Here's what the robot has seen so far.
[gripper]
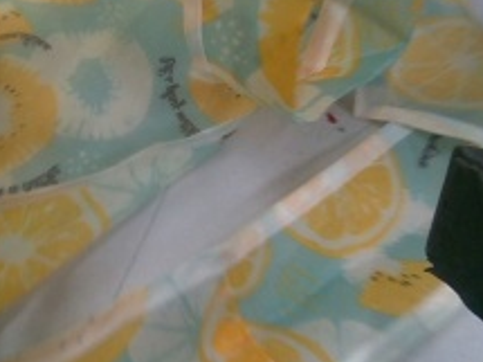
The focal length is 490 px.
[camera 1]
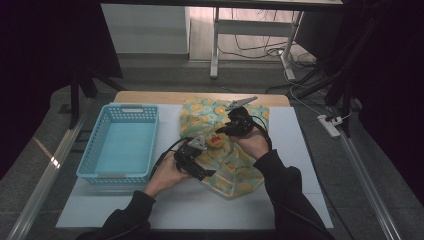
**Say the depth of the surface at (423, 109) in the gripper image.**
Estimated at 19.7 cm.

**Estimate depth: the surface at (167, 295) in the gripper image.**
Depth: 13.7 cm.

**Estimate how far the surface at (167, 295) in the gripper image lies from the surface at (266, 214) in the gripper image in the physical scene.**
Looks like 4.0 cm.

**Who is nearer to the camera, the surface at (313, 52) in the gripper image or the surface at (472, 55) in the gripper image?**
The surface at (313, 52) in the gripper image is closest.

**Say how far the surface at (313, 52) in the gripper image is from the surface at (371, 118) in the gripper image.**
Best guess: 5.1 cm.

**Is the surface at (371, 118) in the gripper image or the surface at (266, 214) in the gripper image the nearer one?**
The surface at (266, 214) in the gripper image is the nearer one.

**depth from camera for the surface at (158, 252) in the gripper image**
14.7 cm, roughly.

